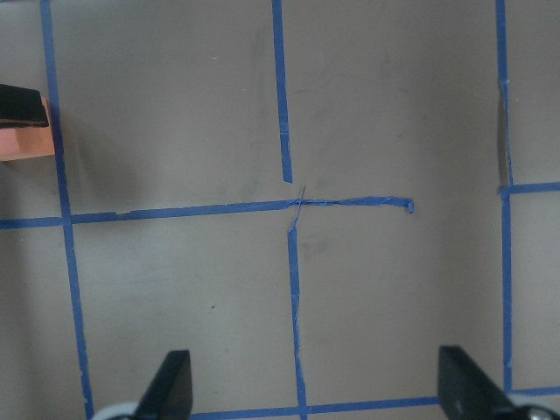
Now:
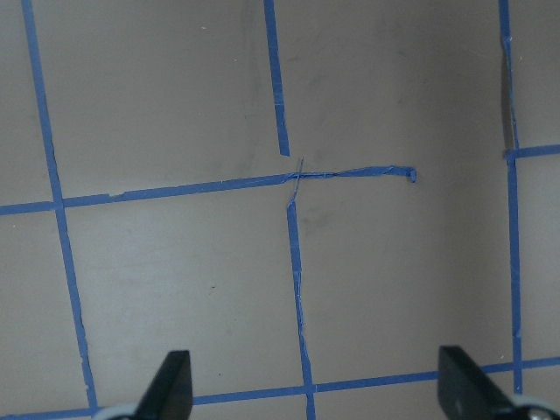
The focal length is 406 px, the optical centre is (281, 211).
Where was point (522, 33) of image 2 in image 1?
[519, 76]
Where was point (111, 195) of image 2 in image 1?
[118, 213]
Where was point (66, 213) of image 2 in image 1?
[74, 229]
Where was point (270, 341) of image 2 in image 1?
[266, 362]
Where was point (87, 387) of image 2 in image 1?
[85, 400]
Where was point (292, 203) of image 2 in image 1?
[293, 228]
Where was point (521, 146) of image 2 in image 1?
[515, 183]
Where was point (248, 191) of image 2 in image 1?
[251, 215]
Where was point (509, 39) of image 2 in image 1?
[506, 82]
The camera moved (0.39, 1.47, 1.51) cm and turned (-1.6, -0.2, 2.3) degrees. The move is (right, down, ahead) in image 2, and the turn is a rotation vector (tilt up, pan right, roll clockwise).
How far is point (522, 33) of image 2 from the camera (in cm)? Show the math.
Match in image 1: (519, 76)
Lens distortion: small
Without the rotation = (519, 76) rotated by (1.6, 0.2, -2.3) degrees = (517, 53)
Disparity in y = 53 - 33 = 20 px
Pixels from centre = 53 - 211 = -158 px
Depth = (focal length * move down - pixels from centre * move ahead) / disparity = (406 * 1.47 - (-158) * 1.51) / 20 = (596.82 - (-238.58)) / 20 = 835.4 / 20 = 41.8 cm
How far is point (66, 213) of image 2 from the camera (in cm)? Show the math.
Match in image 1: (74, 229)
Lens distortion: small
Without the rotation = (74, 229) rotated by (1.6, 0.2, -2.3) degrees = (77, 226)
Disparity in y = 226 - 213 = 13 px
Pixels from centre = 226 - 211 = 15 px
Depth = (focal length * move down - pixels from centre * move ahead) / disparity = (406 * 1.47 - 15 * 1.51) / 13 = (596.82 - 22.65) / 13 = 574.17 / 13 = 44.2 cm
